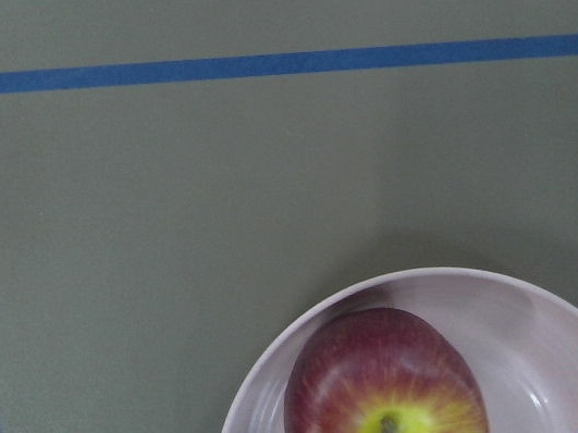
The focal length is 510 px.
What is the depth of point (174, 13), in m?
0.245
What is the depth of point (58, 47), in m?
0.246
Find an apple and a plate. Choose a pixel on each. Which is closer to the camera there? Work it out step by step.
Apple: pixel (376, 372), depth ≈ 17.7 cm
Plate: pixel (550, 370), depth ≈ 23.4 cm
Compare the depths: 17.7 < 23.4
Closer to the camera: apple
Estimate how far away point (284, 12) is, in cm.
24.4
